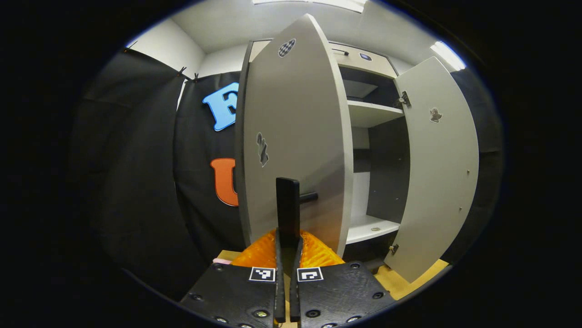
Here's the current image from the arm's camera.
1. Which one is more distant from the lens: the spot at <243, 168> or the spot at <290, 240>?
The spot at <243, 168>
2. Looking at this photo, is the spot at <205, 207> farther from the camera than the spot at <254, 90>? (yes/no)
Yes
3. Give the 3D distance separating the spot at <205, 207> and the spot at <190, 168>. Answer in m.
0.284 m
4. How far apart, point to point, are the spot at <224, 79> and the spot at <254, 90>? Answer in m.
0.796 m
5. Need depth of the spot at <224, 79> from the camera. Answer in m.
0.764 m
6. What depth does the camera see the spot at <190, 168> at? Answer in m.
0.735 m
7. How far off is the spot at <172, 135> from whoever took this picture? Answer in m.
0.659 m
